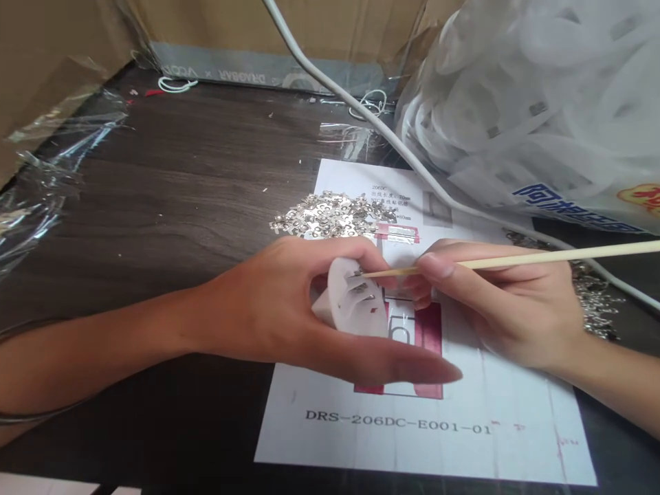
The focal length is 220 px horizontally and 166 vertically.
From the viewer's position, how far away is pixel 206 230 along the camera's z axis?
170mm

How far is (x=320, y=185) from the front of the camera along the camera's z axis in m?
0.199

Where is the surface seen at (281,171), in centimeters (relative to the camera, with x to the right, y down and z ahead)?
(-4.6, -9.4, 19.9)

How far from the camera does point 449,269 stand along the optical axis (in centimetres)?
10.8

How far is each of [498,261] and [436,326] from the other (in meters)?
0.087

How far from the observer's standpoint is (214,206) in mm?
178

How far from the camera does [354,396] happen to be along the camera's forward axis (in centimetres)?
14.1

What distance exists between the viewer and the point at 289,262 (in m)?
0.099

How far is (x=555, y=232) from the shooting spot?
0.695ft

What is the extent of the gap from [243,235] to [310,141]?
14.5cm

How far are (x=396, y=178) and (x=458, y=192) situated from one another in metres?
0.057

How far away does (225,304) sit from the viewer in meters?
0.096

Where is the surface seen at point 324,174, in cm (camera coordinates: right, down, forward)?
(-0.6, -9.2, 20.4)

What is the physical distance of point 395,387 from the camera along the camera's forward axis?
14.7 cm

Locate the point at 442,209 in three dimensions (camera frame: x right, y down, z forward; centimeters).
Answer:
(10.4, -4.6, 20.6)

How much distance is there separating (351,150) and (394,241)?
132 mm

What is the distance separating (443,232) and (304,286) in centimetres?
15.7
